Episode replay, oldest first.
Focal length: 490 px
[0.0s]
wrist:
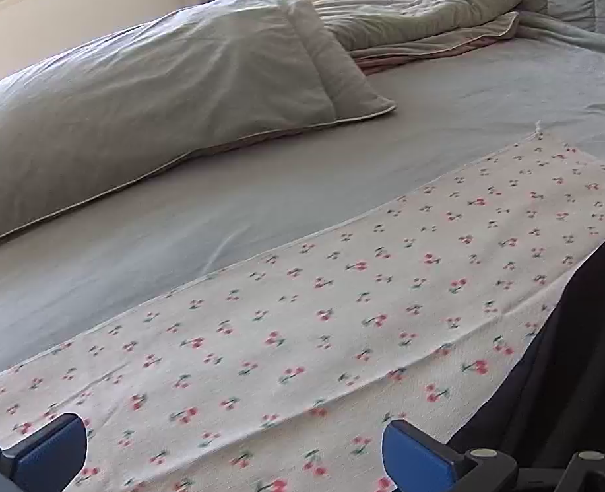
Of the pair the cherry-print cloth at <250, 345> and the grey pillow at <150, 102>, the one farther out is the grey pillow.
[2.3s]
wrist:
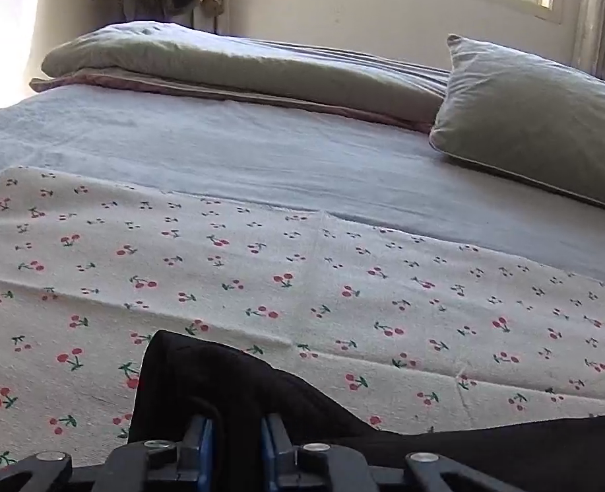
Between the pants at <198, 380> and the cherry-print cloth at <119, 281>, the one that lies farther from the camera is the cherry-print cloth.
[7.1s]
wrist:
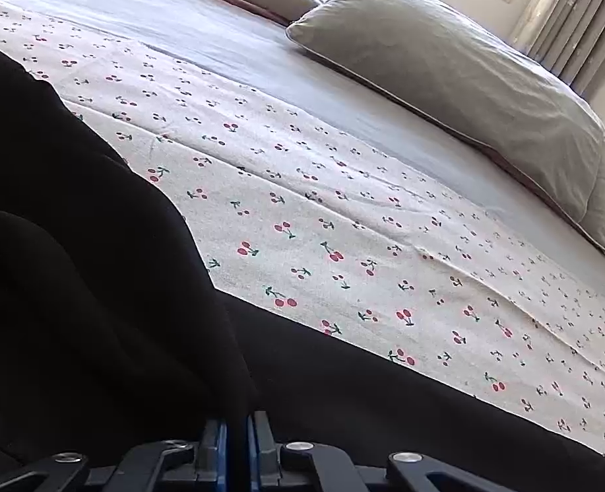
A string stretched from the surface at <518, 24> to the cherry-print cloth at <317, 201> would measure 90.1 in.
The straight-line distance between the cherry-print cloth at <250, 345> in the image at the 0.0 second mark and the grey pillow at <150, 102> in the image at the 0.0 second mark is 16.4 in.
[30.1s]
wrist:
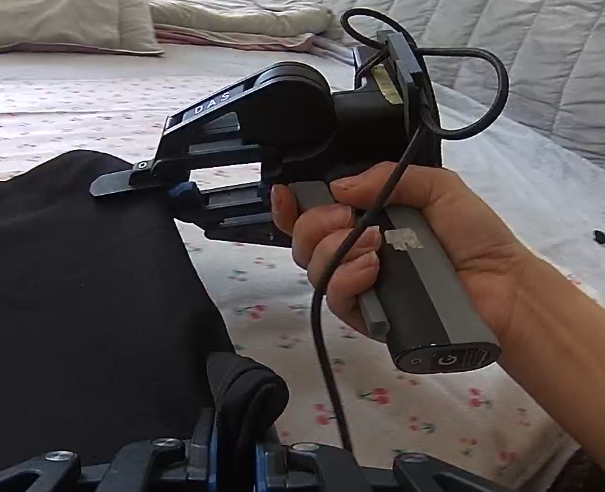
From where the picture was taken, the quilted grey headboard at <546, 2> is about 36.7 in away.
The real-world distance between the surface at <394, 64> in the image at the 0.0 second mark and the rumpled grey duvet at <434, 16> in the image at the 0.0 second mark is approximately 7.0 in.
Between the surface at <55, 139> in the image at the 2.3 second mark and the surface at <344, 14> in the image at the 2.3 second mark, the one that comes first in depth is the surface at <55, 139> in the image at the 2.3 second mark.
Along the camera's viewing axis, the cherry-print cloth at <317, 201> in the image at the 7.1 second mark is 14.3 in out.
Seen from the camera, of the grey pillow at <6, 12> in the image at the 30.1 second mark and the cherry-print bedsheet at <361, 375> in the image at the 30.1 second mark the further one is the grey pillow.
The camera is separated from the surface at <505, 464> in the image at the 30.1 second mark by 9.0 in.
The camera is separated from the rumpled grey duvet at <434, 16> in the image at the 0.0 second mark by 36.8 in.
